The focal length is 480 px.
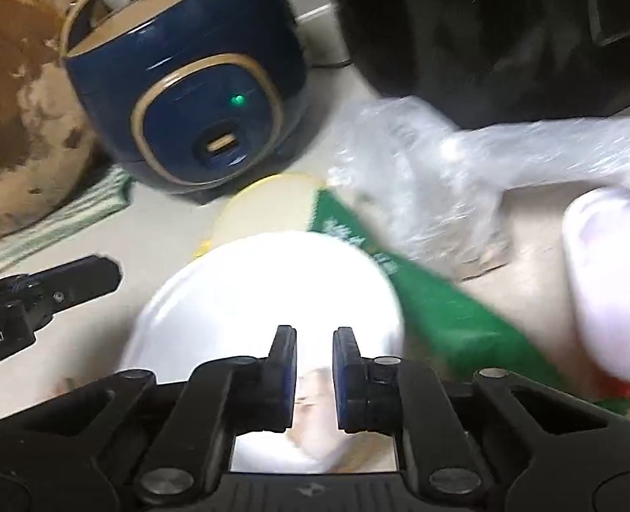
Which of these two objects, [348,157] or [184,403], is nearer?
[184,403]

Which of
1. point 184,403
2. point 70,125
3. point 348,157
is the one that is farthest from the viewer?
point 70,125

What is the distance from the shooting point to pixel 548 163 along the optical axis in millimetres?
234

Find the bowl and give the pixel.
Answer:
(273, 297)

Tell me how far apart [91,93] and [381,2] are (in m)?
0.25

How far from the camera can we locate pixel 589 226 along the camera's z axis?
23.5cm

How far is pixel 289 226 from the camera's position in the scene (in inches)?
14.91

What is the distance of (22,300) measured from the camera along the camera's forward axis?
0.19m

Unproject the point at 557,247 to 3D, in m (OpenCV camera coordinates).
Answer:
(0.155, -0.004, 0.292)

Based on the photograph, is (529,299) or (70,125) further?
(70,125)

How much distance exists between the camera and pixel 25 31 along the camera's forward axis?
0.45 m

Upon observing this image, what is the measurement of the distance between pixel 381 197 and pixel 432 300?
8.4cm

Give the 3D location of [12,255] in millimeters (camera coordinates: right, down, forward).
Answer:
(-381, 5, 546)

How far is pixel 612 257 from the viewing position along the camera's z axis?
0.884ft

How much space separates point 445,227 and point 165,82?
23.0 cm

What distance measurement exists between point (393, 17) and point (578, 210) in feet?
0.59

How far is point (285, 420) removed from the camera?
0.305ft

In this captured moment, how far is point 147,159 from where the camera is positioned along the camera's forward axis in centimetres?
39.6
